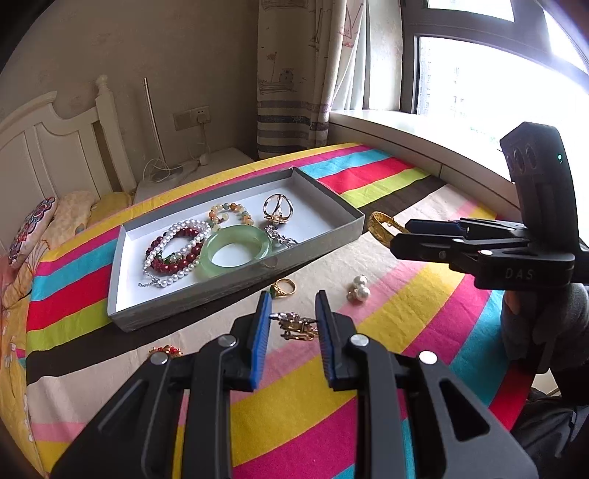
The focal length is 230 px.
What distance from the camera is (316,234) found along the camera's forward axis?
0.892 ft

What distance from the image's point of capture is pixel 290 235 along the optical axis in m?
0.27

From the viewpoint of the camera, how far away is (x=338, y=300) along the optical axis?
0.666 feet

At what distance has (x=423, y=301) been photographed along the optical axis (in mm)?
192

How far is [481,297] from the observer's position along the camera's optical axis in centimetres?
18.4

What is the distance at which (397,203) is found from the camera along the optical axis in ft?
1.07

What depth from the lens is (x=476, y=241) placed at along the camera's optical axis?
108mm

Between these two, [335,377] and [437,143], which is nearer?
[335,377]

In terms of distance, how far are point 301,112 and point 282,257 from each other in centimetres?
74.1

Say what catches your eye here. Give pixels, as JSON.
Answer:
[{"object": "gold ring clasp", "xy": [278, 210]}]

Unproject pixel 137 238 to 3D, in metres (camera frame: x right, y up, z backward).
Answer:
(-0.233, 0.006, -0.280)

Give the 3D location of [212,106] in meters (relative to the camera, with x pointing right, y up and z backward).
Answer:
(-0.381, 0.642, -0.887)

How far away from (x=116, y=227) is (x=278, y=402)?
0.38 meters

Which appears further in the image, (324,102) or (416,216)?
(324,102)

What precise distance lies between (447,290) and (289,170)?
0.942ft

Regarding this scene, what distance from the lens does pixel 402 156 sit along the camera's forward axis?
0.48m

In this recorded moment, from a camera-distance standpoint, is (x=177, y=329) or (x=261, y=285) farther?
(x=261, y=285)

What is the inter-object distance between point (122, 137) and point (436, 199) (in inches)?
45.93
